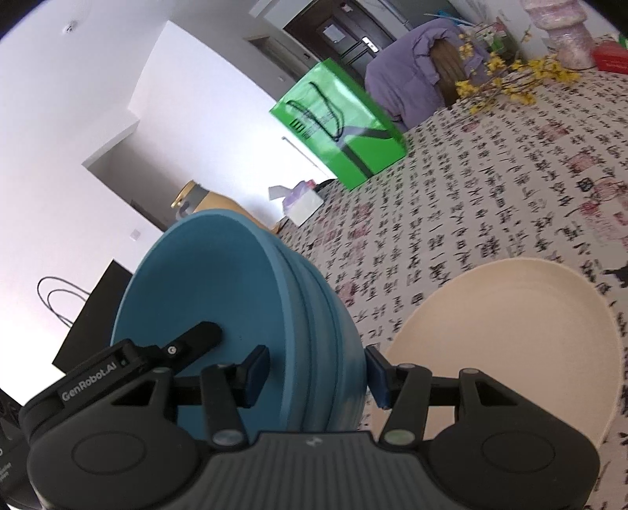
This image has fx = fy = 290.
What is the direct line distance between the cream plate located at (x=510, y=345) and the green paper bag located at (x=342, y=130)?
21.7 inches
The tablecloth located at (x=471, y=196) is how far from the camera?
13.7 inches
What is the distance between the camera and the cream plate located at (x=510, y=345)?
8.1 inches
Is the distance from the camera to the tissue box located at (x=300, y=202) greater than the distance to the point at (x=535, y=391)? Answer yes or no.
yes
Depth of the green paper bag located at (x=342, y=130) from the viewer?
22.8 inches
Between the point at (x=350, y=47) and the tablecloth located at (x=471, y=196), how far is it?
193.6 inches
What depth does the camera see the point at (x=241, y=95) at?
97.9 inches
